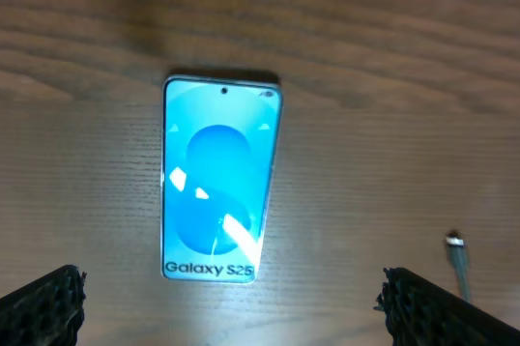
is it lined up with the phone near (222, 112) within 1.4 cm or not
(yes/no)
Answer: No
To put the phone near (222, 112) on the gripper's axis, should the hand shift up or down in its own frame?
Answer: Up
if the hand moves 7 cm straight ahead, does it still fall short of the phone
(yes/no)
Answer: Yes
